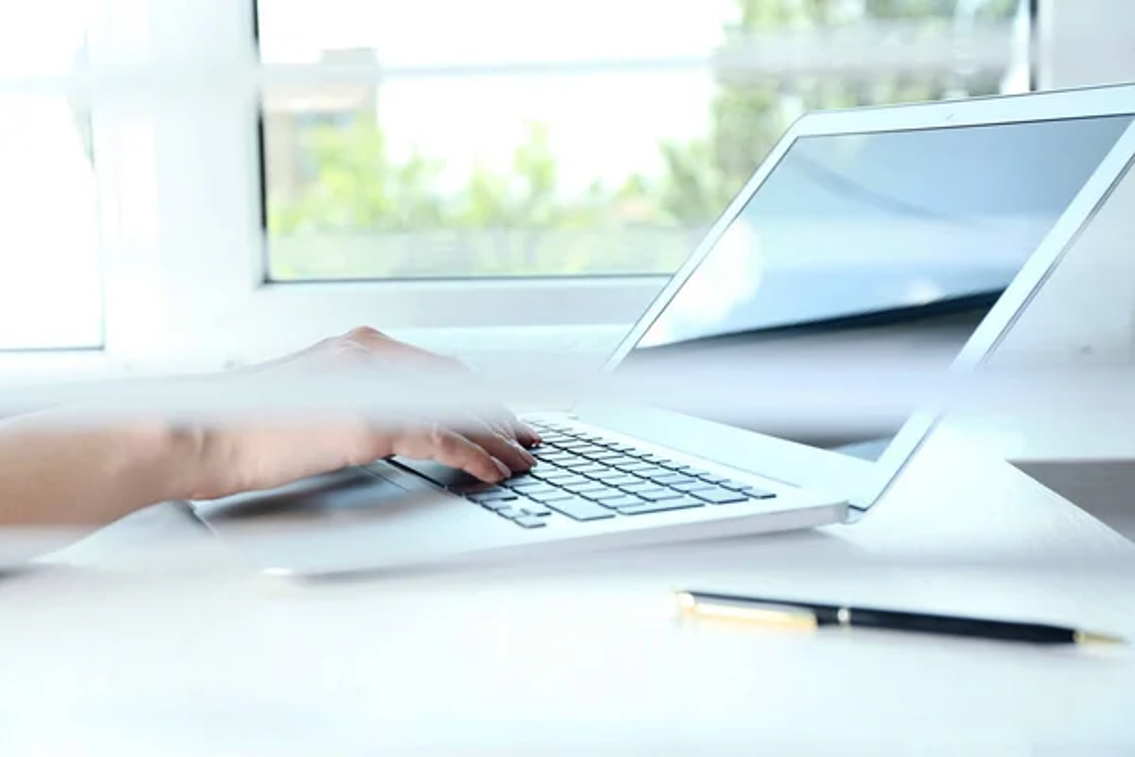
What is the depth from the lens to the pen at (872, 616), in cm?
50.0
